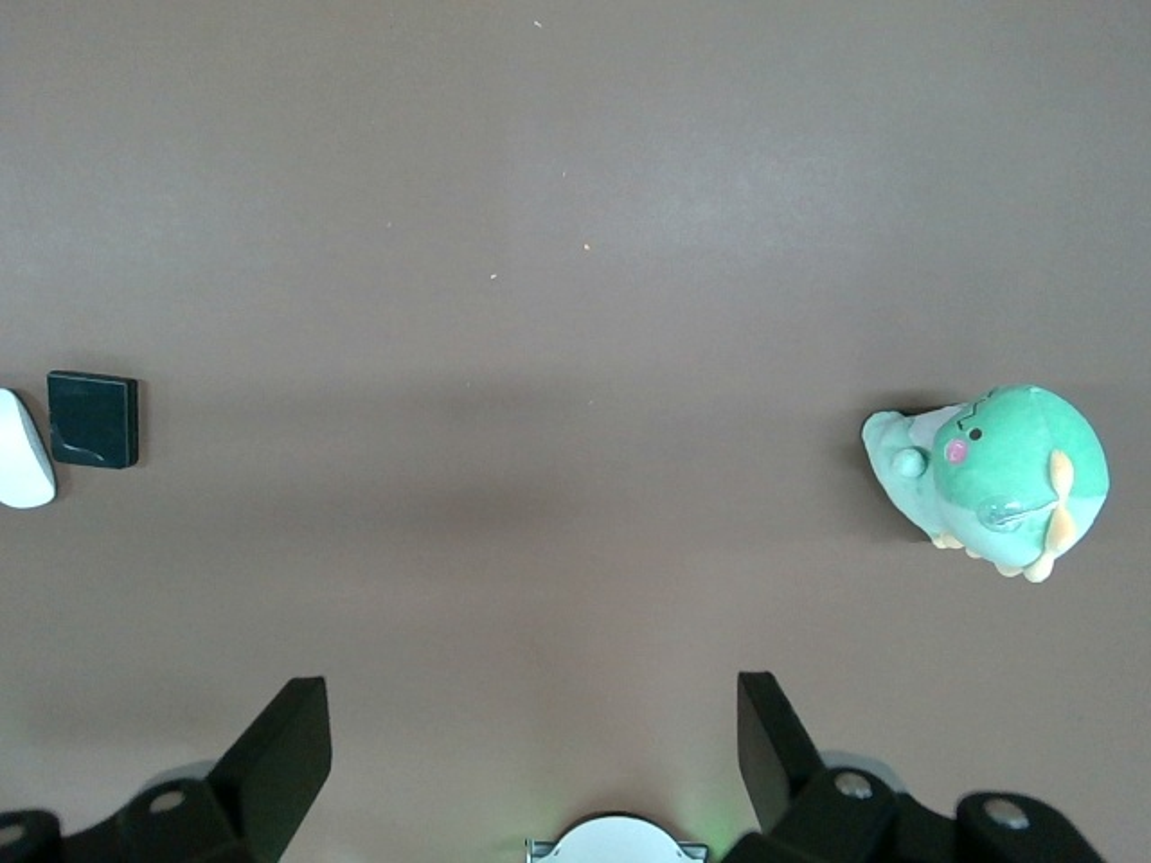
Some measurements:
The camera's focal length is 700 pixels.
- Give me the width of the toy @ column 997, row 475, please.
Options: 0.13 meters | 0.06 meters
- 0.13 meters
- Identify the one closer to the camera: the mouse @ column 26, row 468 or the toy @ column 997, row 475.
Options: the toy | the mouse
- the toy
